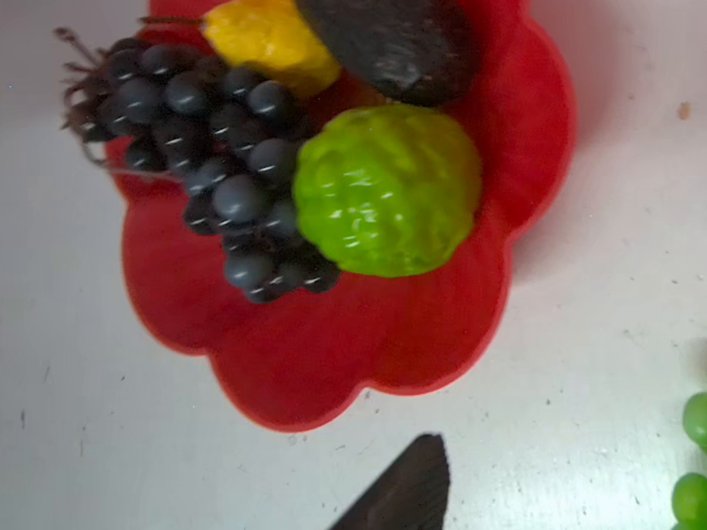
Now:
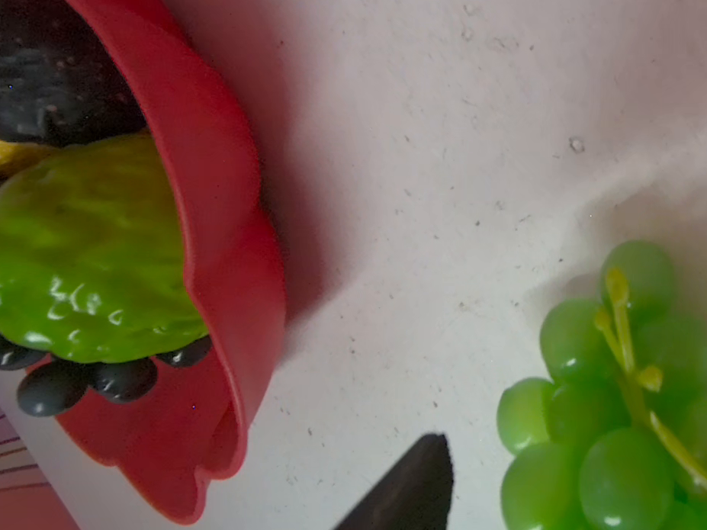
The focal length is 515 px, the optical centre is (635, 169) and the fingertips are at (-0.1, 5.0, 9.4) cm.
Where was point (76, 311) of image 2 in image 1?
[389, 221]
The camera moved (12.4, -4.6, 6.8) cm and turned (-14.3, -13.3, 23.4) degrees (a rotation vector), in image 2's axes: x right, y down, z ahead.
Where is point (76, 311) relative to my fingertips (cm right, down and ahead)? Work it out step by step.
Match in image 1: (389, 221)
Lens distortion: small
Without the rotation = (389, 221) rotated by (14.3, 13.3, -23.4) degrees = (535, 159)
Shift in x = 535 - 76 = 459 px
Pixels from centre = 535 - 635 = -100 px
Depth = (focal length * move right - pixels from centre * move ahead) / shift = (515 * 12.4 - (-100) * 6.8) / 459 = (6386 - (-680)) / 459 = 7066 / 459 = 15.4 cm
Right of the camera: about -16.8 cm
Down from the camera: about 4.0 cm
From the fingertips = (right, down, depth) - fingertips = (-16.8, 4.0, 15.4) - (-0.1, 5.0, 9.4) = (-16.7, -1.0, 6.0) cm
Between the fingers? no
